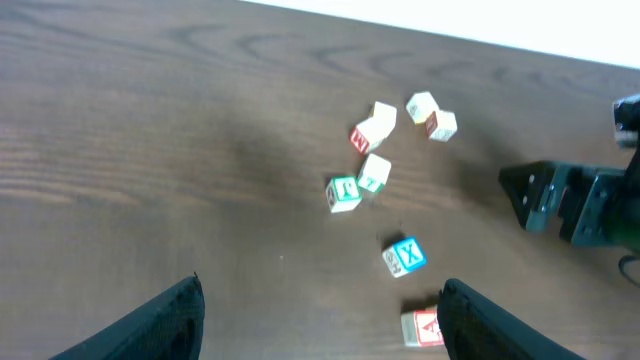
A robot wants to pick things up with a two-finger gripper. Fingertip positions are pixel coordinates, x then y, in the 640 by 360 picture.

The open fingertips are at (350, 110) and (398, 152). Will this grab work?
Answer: Yes

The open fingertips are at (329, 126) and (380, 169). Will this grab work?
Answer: No

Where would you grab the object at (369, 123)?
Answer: [[356, 121], [389, 146]]

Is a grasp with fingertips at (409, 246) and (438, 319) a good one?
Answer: No

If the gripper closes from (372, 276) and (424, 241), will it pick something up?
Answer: Yes

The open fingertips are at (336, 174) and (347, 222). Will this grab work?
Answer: Yes

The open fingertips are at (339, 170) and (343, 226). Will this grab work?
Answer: Yes

